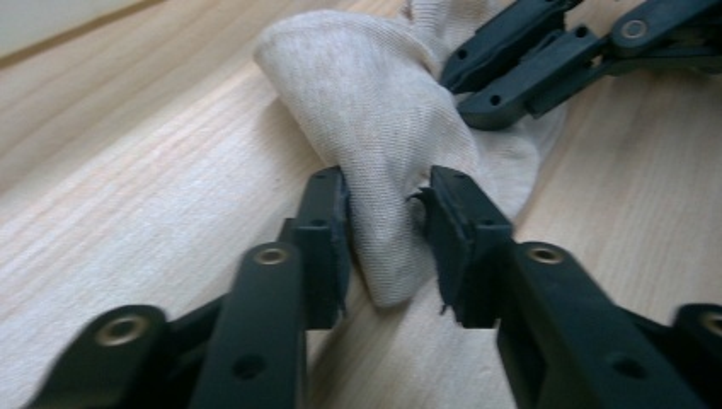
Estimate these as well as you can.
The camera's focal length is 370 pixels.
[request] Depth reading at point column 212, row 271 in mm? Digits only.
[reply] 99
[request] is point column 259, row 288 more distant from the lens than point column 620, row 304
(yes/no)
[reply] No
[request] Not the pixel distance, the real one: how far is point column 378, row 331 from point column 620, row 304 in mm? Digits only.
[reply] 83
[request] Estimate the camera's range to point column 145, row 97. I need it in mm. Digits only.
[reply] 118
